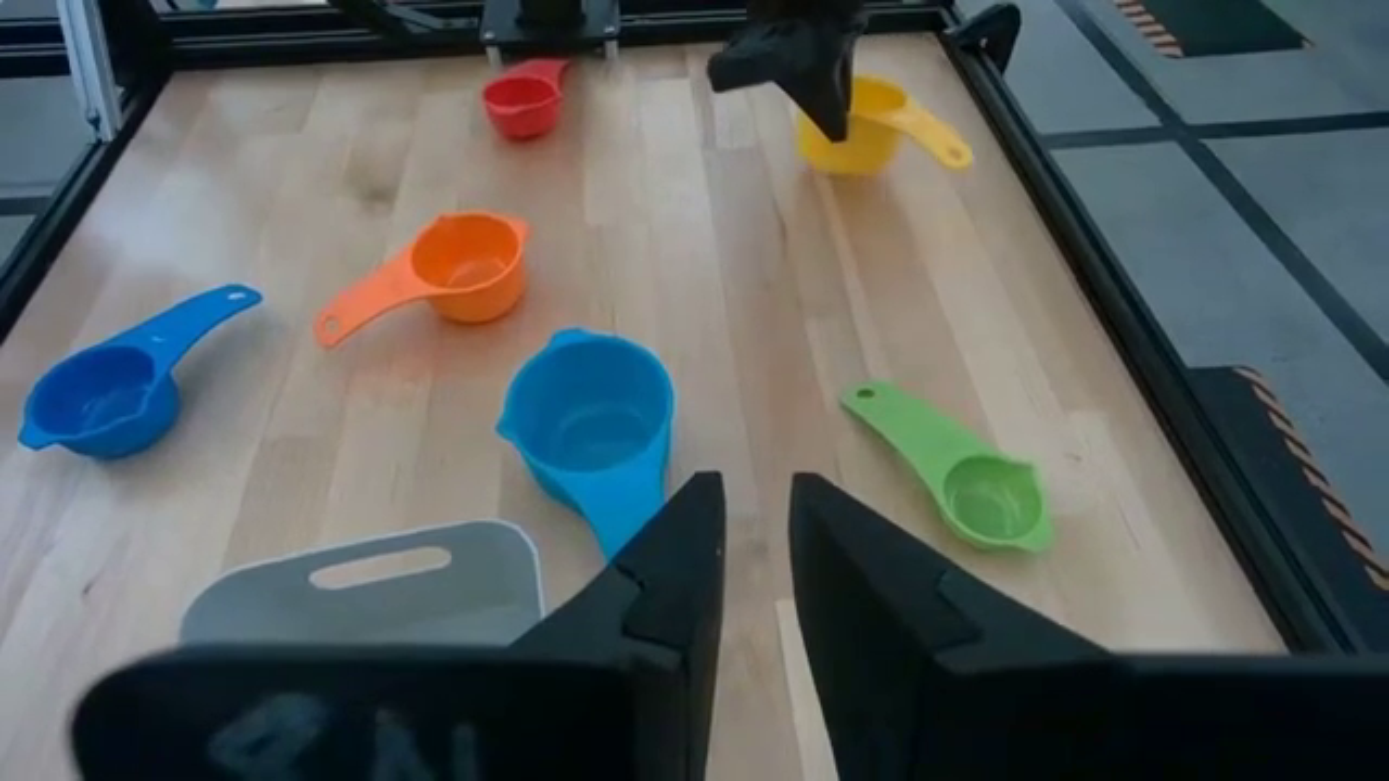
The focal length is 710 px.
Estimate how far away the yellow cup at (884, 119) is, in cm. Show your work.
Physical size ≈ 6.3 cm
Edges: (884, 81), (884, 165)
Apparent size = 165 − 81 = 84 px
Depth = focal length × physical size ÷ apparent size = 710 × 6.3 ÷ 84 = 53.2 cm
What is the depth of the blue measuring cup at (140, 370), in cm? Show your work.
Physical size ≈ 6.2 cm
Edges: (123, 333), (168, 426)
Apparent size = √((168 − 123)² + (426 − 333)²) = 103 px
Depth = focal length × physical size ÷ apparent size = 710 × 6.2 ÷ 103 = 42.7 cm
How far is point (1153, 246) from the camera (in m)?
1.720
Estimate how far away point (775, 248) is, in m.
0.499
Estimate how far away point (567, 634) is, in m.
0.060
